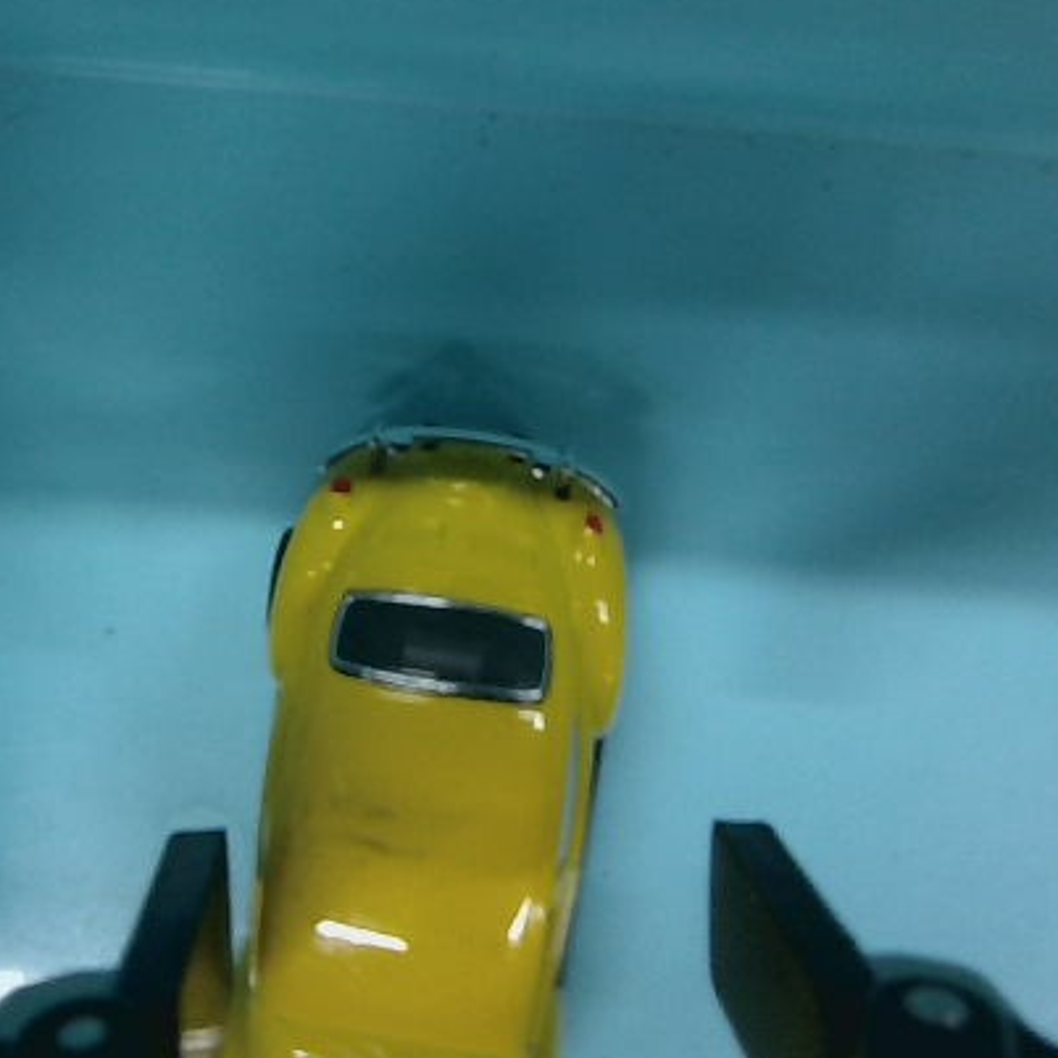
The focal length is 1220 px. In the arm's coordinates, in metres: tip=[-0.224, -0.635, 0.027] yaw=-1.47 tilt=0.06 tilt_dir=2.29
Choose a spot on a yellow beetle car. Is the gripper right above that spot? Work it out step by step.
Yellow beetle car: pixel (440, 814)
Where the gripper would land: (469, 893)
Error right in the image ~ -0.003 m
Error up in the image ~ 0.016 m
Image right, in the arm's axes = (cos(yaw), sin(yaw)) = (cos(-1.47), sin(-1.47)) = (0.101, -0.995)
Image up, in the arm's axes = (-sin(yaw), cos(yaw)) = (0.995, 0.101)
Move = error right * image right + error up * image up = -0.003 * (0.101, -0.995) + 0.016 * (0.995, 0.101) = (0.016, 0.005) m
Goal = tip + move = (-0.224, -0.635) + (0.016, 0.005) = (-0.208, -0.630) m
Length of the move = sqrt(0.016**2 + 0.005**2) = 0.017 m
Lined up (within 0.02 m)? 0.017 < 0.02, so yes
